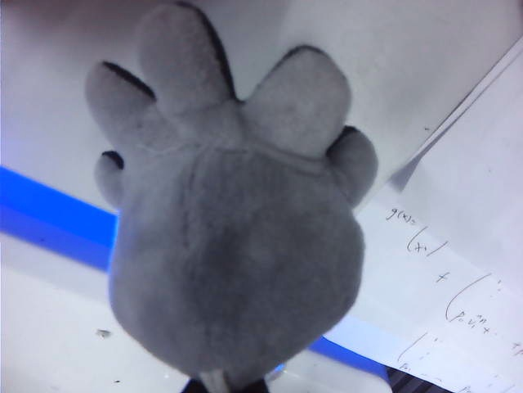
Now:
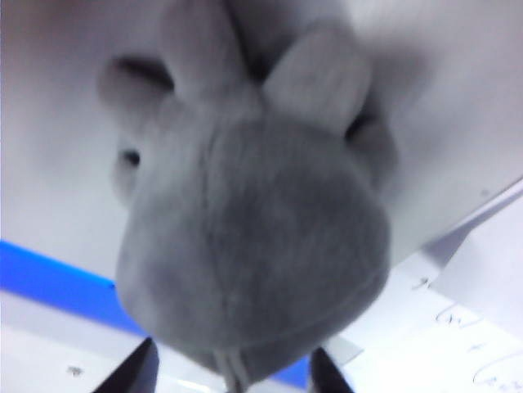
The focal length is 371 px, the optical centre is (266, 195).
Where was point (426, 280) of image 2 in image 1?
[395, 210]
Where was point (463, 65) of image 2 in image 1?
[401, 38]
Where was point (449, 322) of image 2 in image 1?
[417, 251]
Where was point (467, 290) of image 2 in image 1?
[426, 216]
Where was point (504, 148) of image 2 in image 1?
[434, 94]
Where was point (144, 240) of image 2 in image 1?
moved
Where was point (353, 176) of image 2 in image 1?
moved
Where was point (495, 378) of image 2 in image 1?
[463, 312]
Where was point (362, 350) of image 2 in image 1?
hidden
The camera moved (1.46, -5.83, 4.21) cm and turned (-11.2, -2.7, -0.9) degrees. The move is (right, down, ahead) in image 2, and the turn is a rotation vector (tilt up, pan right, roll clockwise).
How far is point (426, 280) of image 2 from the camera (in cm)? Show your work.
In image 1: (395, 210)
Lens distortion: small
With the camera's turn undone = (395, 210) rotated by (11.2, 2.7, 0.9) degrees = (417, 139)
Parallax in y = 139 - 280 = -141 px
Pixels from centre = 139 - 195 = -56 px
Depth = (focal length * move down - pixels from centre * move ahead) / parallax = (371 * (-5.83) - (-56) * 4.21) / (-141) = (-2162.93 - (-235.76)) / (-141) = -1927.17 / (-141) = 13.7 cm
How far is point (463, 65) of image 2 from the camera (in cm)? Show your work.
In image 1: (401, 38)
Lens distortion: small
With the camera's turn undone = (401, 38) rotated by (11.2, 2.7, 0.9) degrees = (441, -58)
Parallax in y = -58 - 65 = -123 px
Pixels from centre = -58 - 195 = -253 px
Depth = (focal length * move down - pixels from centre * move ahead) / parallax = (371 * (-5.83) - (-253) * 4.21) / (-123) = (-2162.93 - (-1065.13)) / (-123) = -1097.8 / (-123) = 8.9 cm
